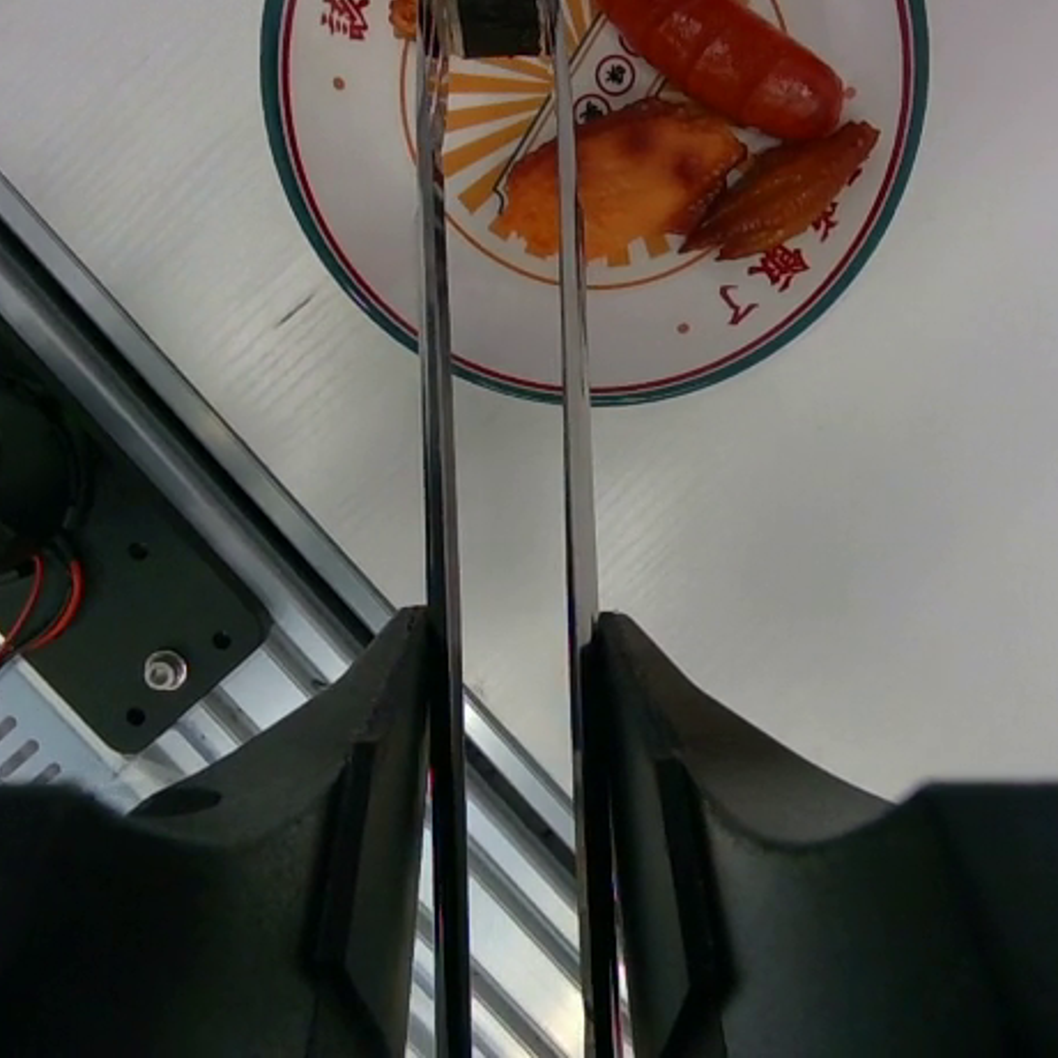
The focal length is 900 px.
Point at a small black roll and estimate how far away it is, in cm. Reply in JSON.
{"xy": [507, 1], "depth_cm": 20.5}
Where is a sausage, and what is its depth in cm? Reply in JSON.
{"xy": [714, 49], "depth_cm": 26.2}
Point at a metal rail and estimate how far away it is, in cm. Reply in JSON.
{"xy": [244, 553], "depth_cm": 30.3}
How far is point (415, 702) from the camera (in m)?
0.102
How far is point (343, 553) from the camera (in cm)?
30.2
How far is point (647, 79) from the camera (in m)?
0.282
